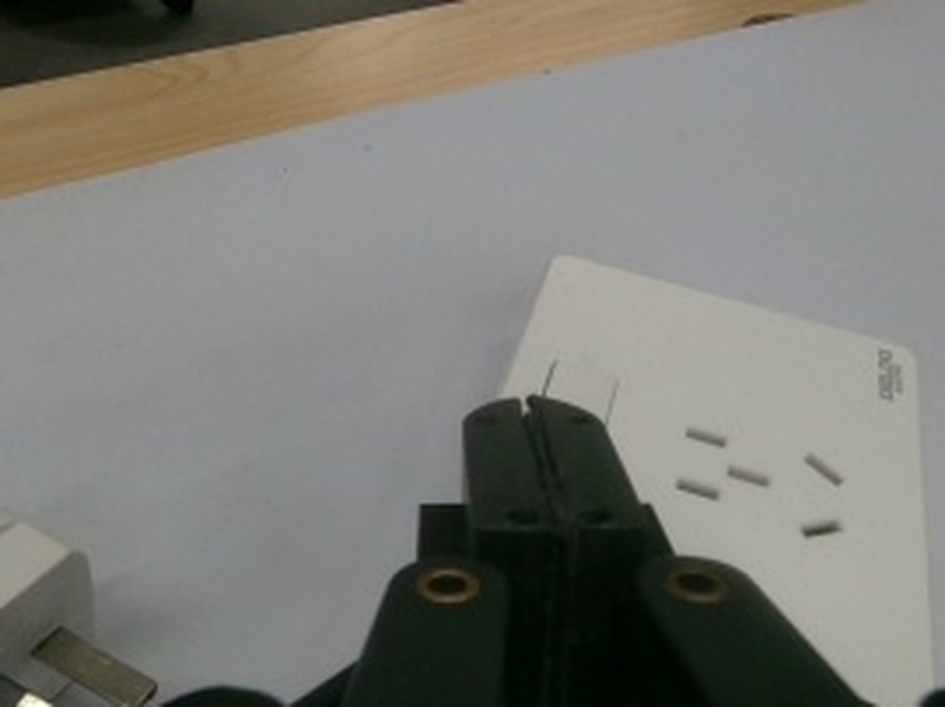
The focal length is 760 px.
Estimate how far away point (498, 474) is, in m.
0.088
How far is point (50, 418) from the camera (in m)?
0.174
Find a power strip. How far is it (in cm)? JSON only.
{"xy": [754, 404], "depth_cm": 15.6}
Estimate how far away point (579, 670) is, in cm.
7.9
